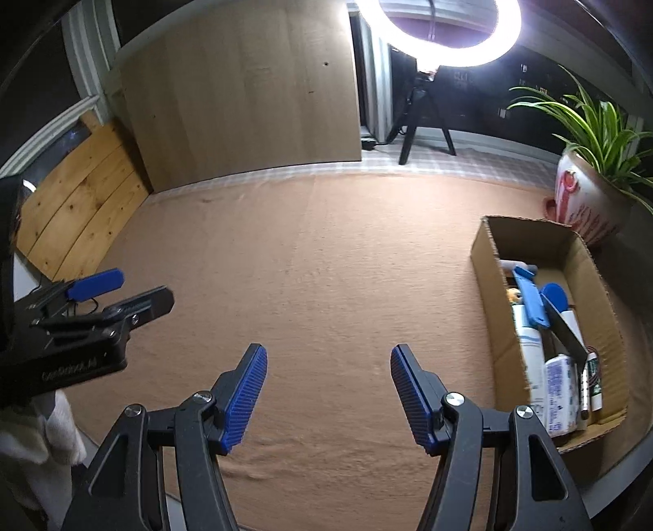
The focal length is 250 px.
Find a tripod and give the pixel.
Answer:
(432, 36)

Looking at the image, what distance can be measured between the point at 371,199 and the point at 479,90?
436 millimetres

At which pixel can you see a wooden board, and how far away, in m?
(244, 106), 0.395 m

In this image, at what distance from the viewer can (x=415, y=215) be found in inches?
13.62

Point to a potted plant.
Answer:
(588, 204)

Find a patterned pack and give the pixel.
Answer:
[561,387]

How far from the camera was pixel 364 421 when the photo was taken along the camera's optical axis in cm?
20.3

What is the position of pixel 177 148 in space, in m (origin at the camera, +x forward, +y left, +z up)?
(0.461, 0.359, 0.319)

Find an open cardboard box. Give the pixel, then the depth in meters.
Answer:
[489,294], 0.229 meters

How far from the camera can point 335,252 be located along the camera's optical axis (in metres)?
0.32

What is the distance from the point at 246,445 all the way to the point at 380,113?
614 millimetres

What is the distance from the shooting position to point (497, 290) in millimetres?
207

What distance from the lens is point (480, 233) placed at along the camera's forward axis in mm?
248

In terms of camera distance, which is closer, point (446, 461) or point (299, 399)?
point (446, 461)

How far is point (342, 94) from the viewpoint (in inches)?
14.51

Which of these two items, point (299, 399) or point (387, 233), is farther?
point (387, 233)

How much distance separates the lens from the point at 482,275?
0.826 ft

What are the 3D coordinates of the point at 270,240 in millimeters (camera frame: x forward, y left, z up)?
(354, 82, 61)

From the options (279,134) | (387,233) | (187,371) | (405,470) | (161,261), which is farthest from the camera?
(279,134)

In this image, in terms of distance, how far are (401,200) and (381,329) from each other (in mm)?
220

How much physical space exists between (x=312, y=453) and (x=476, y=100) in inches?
28.87

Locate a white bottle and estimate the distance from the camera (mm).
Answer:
[530,343], 180 mm

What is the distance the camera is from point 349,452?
18.7 cm
